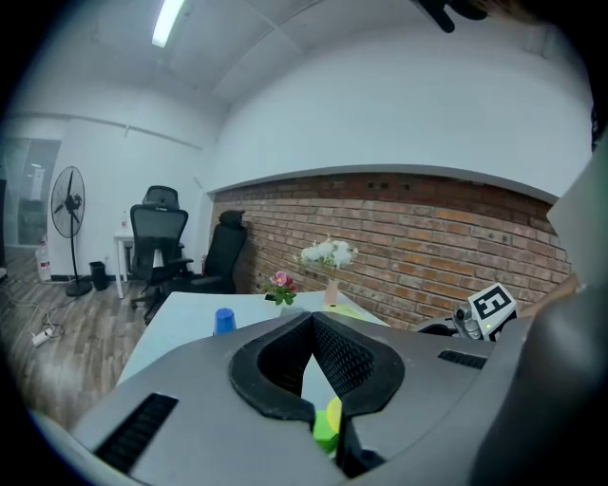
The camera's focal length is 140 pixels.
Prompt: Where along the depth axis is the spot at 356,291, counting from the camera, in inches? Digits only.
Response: 30.1

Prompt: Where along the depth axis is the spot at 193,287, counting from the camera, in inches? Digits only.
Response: 29.9

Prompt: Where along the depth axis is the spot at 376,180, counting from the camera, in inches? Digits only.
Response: 28.5

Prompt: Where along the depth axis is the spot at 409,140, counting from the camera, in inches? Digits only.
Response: 19.5

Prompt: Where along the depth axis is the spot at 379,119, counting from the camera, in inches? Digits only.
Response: 22.3

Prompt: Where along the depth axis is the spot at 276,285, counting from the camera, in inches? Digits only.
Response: 18.4

